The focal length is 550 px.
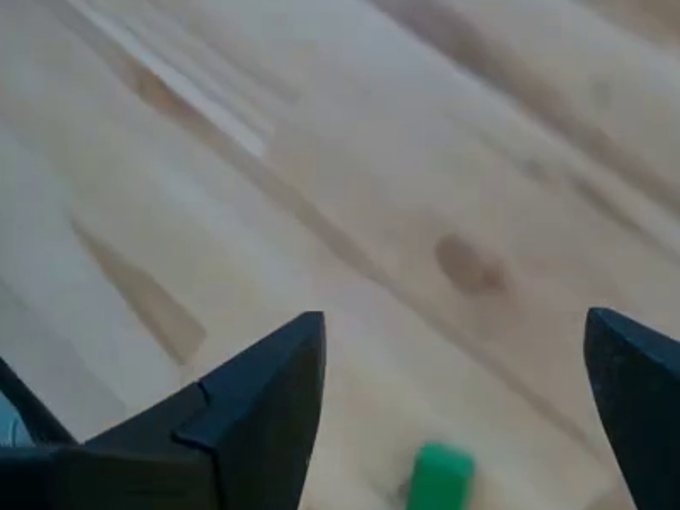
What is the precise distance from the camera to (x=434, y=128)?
0.745ft

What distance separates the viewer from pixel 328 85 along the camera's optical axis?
0.814ft

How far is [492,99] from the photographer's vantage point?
214 millimetres

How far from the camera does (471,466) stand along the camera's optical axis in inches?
9.48

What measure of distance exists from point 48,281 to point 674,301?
346mm

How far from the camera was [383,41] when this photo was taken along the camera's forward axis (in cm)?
23.2

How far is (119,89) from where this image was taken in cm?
30.9

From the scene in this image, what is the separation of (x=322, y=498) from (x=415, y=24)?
23.0 cm

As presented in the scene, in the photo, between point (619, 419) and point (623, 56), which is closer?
point (619, 419)

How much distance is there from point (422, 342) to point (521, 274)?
0.179 feet

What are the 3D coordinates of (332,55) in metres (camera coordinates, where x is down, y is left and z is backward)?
(-0.089, 0.003, -0.245)

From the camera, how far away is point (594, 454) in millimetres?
215

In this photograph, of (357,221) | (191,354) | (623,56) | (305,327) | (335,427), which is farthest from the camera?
(191,354)

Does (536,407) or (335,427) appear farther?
(335,427)

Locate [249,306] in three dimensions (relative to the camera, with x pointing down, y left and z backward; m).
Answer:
(0.026, 0.045, -0.289)

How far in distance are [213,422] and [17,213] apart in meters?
0.355

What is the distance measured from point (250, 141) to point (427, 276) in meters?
0.109

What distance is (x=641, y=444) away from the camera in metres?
0.081

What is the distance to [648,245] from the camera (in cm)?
19.4

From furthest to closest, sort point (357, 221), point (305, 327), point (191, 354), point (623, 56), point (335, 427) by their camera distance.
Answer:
point (191, 354), point (335, 427), point (357, 221), point (623, 56), point (305, 327)

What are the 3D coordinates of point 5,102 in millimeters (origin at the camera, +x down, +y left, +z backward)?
(-93, 201, -356)

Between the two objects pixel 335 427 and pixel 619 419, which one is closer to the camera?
pixel 619 419

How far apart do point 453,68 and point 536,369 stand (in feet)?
0.421
